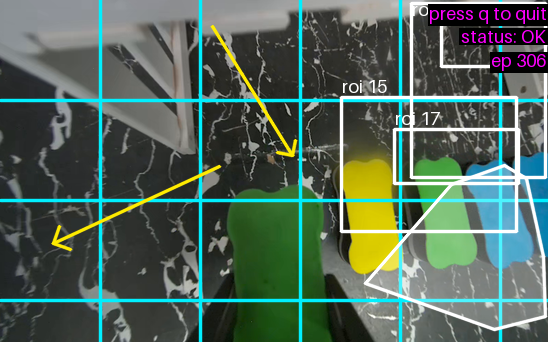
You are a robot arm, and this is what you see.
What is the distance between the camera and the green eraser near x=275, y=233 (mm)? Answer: 90 mm
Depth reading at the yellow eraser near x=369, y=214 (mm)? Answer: 159 mm
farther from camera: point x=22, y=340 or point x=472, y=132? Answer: Point x=472, y=132
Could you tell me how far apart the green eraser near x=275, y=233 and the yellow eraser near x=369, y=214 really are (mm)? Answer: 96 mm
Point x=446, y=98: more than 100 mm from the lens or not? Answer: Yes
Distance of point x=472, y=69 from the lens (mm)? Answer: 192 mm
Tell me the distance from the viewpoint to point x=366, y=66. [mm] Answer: 187 mm
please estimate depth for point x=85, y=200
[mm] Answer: 169 mm
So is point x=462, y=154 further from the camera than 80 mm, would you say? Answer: Yes
